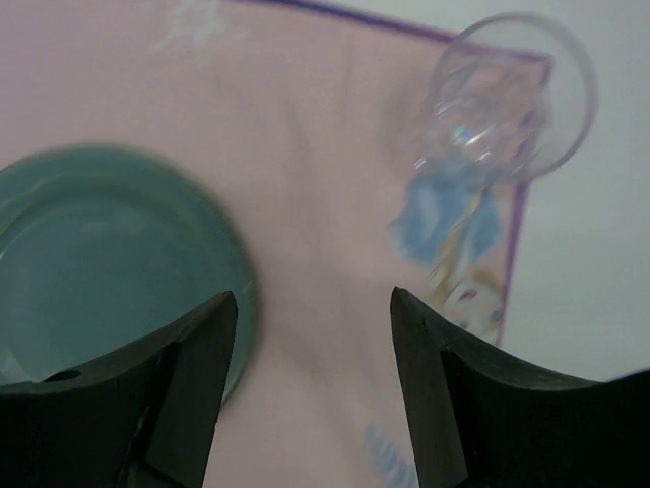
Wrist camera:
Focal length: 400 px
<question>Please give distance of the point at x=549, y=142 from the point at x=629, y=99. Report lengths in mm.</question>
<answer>63</answer>
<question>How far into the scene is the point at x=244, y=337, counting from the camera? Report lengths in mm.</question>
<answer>269</answer>
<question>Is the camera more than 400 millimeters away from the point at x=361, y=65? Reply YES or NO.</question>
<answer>NO.</answer>
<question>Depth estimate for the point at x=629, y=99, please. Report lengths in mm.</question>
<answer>276</answer>
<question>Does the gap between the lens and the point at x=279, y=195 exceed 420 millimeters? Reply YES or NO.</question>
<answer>NO.</answer>
